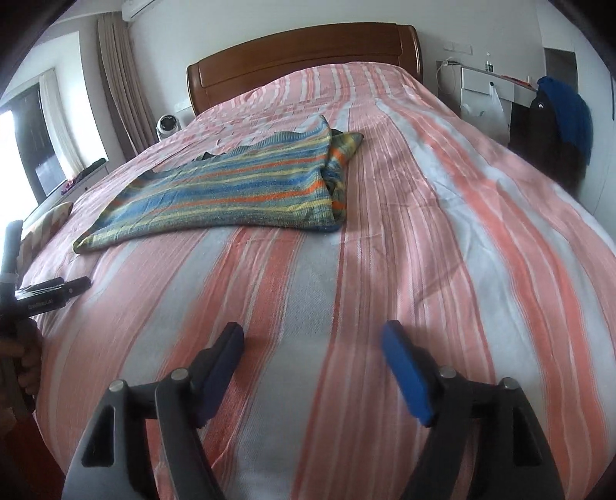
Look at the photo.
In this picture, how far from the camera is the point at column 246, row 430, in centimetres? 7.3 centimetres
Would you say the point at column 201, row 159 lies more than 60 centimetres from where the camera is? no
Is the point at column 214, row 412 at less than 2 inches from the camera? no
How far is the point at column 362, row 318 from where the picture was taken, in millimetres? 106 millimetres
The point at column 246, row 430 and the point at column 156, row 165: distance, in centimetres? 60.7 centimetres
